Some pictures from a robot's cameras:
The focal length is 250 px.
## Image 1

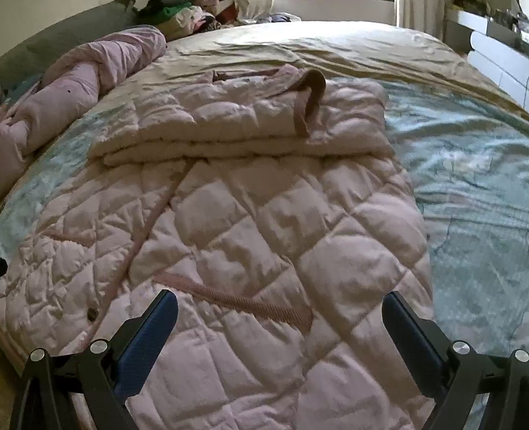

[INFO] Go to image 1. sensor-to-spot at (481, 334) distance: 0.13 m
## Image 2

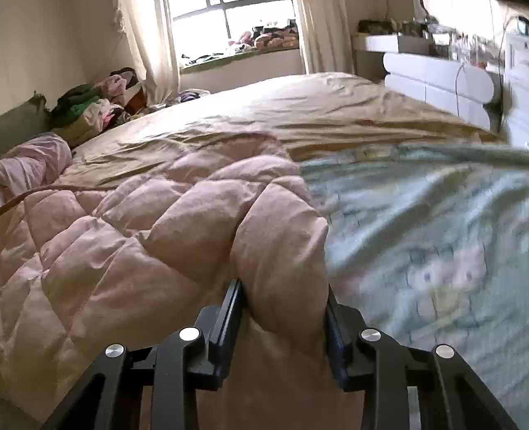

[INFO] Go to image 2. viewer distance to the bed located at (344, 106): 0.61 m
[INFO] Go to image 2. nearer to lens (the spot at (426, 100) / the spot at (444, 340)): the spot at (444, 340)
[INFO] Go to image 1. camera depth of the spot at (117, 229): 0.25 m
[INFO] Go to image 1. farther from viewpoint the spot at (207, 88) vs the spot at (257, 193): the spot at (207, 88)
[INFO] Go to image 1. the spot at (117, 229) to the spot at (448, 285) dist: 0.34 m
